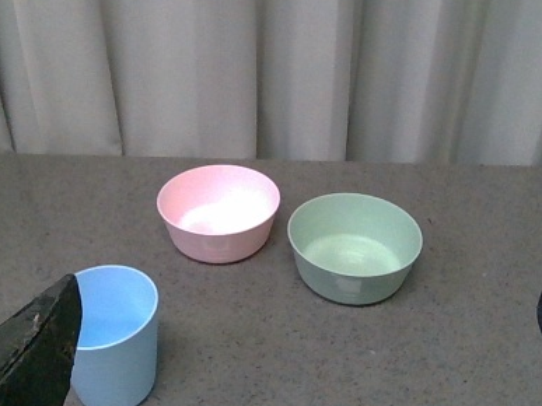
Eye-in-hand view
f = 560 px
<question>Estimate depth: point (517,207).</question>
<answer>62.3 cm</answer>
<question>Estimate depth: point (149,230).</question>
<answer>57.5 cm</answer>
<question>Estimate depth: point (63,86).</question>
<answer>64.0 cm</answer>
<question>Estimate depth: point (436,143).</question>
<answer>72.2 cm</answer>
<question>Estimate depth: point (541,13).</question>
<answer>61.3 cm</answer>
